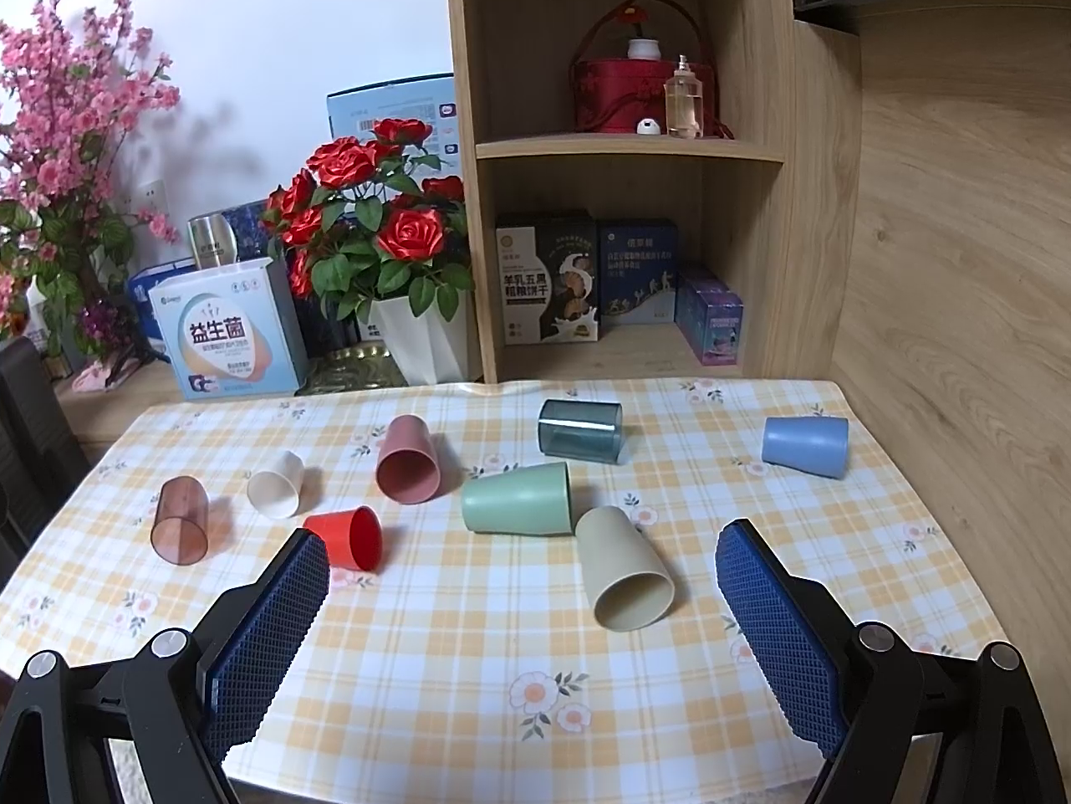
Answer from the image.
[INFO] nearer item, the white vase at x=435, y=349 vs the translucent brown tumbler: the translucent brown tumbler
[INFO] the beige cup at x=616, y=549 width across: 0.064 metres
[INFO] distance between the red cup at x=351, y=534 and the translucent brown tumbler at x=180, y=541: 0.218 metres
